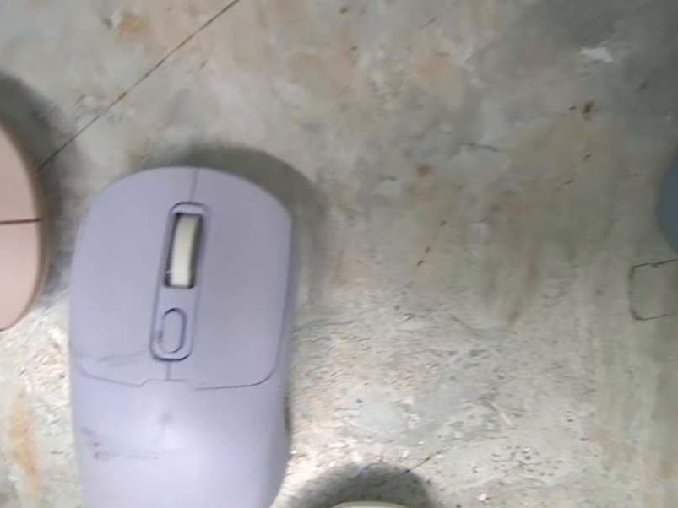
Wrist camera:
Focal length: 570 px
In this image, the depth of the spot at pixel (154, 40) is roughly 17.3cm.
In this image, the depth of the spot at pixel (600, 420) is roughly 19.3cm.
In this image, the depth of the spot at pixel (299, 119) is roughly 17.7cm.
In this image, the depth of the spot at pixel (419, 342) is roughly 18.7cm.
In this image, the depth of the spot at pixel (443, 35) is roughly 17.6cm.
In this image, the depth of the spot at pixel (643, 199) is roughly 18.4cm.
